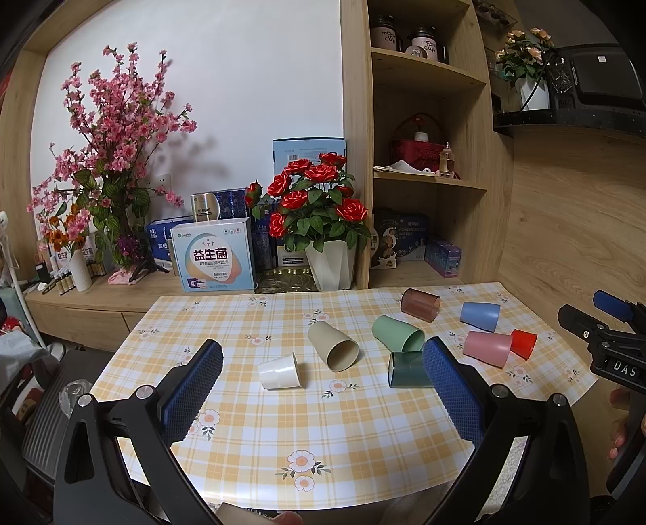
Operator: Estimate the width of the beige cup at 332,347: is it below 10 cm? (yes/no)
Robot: Yes
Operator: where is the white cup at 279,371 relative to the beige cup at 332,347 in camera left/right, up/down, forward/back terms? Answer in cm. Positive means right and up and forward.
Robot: (-9.2, -3.3, -3.8)
